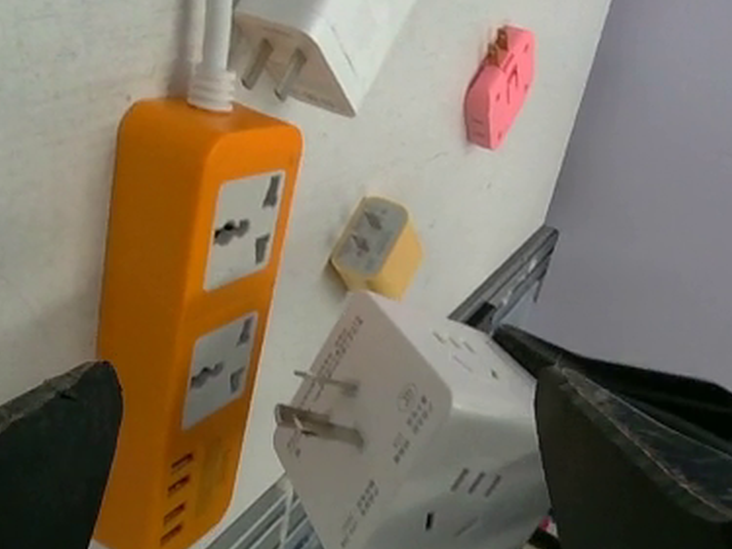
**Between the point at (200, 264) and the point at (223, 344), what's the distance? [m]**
0.038 metres

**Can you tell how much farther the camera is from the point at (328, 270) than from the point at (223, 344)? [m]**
0.127 metres

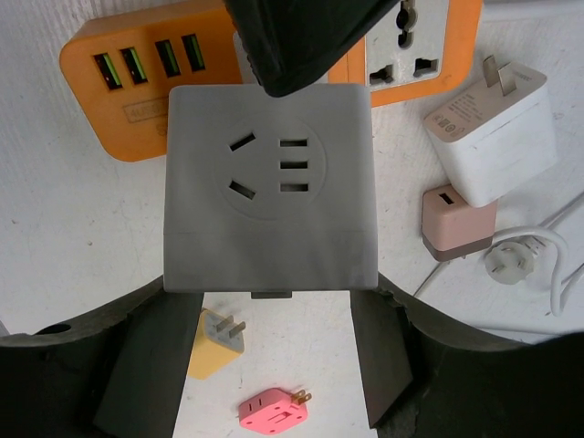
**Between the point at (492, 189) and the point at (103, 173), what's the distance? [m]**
0.211 metres

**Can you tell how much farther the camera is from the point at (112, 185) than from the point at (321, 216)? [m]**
0.093 metres

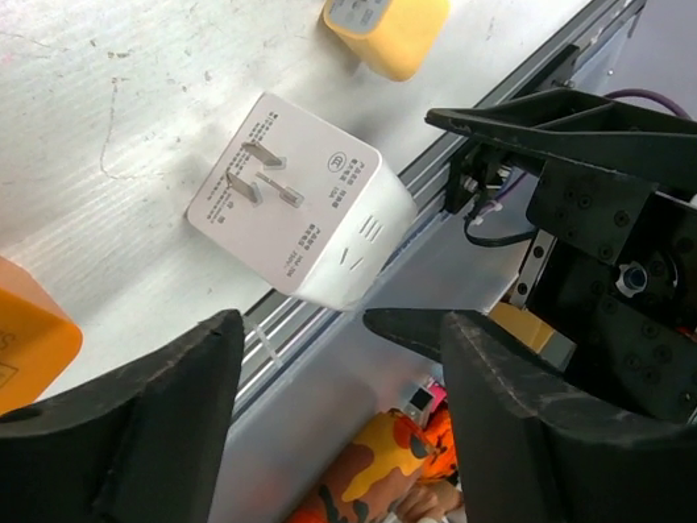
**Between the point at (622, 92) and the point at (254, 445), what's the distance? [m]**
0.634 metres

